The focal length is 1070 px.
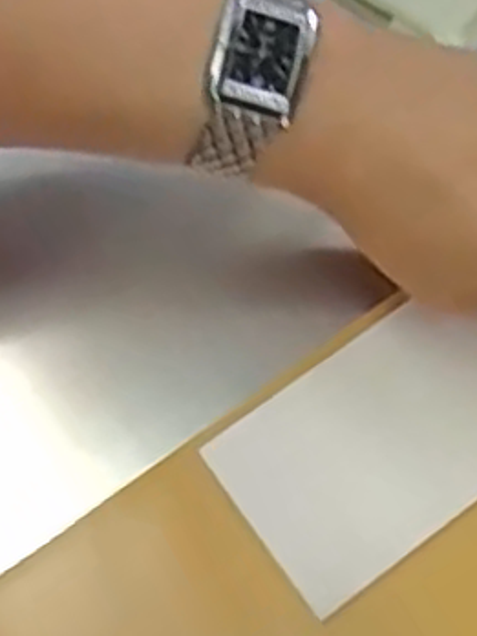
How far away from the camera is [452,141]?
11.80 inches

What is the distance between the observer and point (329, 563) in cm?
35.1

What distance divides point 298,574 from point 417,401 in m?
0.071

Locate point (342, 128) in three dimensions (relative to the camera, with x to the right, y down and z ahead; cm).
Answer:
(2.9, -5.3, 29.9)

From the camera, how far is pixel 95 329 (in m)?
0.469

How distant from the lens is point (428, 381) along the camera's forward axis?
0.371 m

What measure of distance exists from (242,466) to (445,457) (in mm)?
68

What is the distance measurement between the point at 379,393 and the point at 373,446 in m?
0.018

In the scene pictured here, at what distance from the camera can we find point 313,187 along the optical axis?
308 millimetres

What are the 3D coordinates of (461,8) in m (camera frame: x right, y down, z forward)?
(0.087, -0.121, 0.418)

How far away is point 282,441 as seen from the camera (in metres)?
0.361

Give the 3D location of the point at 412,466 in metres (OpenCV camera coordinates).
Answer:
(0.058, 0.049, 0.363)

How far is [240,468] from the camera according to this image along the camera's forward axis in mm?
358

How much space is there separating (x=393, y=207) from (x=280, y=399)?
3.42 inches

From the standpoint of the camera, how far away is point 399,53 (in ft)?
0.972

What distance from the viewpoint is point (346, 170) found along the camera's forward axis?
0.304m

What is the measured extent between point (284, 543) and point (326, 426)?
0.041 metres
